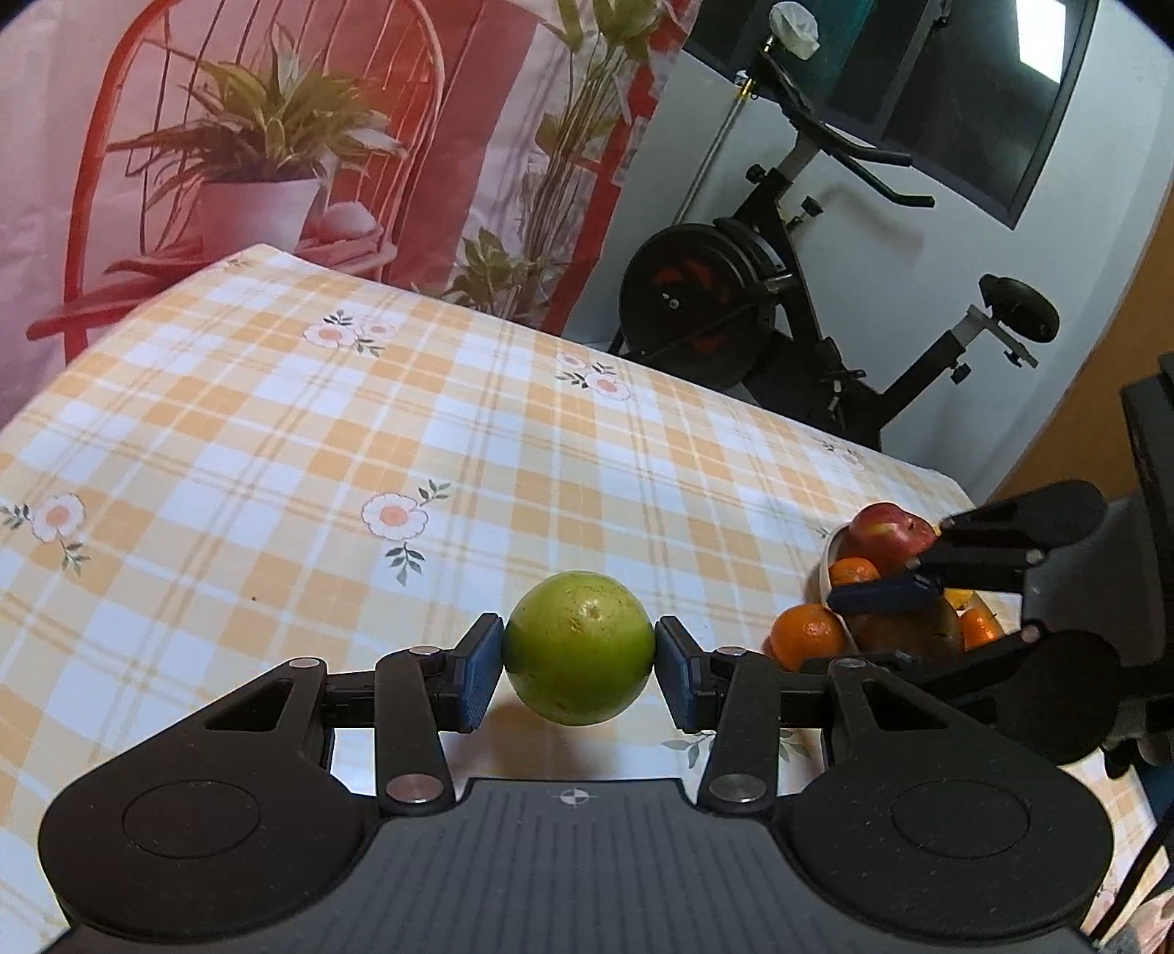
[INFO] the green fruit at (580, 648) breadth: 4.0cm
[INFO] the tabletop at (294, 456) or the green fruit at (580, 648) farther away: the tabletop
